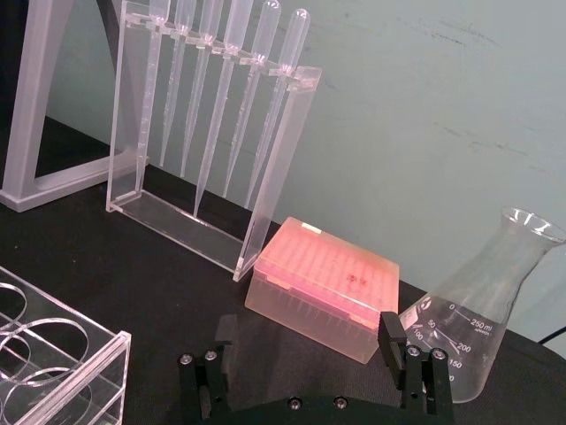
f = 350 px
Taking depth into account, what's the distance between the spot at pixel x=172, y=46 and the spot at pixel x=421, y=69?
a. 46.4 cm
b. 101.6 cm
a.
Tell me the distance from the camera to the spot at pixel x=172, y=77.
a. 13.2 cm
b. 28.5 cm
b.
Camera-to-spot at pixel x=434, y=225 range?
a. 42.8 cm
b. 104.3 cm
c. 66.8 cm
c.
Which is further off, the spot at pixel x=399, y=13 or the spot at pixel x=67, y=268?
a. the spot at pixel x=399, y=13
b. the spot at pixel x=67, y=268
a.
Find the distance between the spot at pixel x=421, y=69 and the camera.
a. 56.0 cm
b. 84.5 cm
a.
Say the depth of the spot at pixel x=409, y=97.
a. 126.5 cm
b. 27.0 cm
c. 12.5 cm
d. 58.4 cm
d.
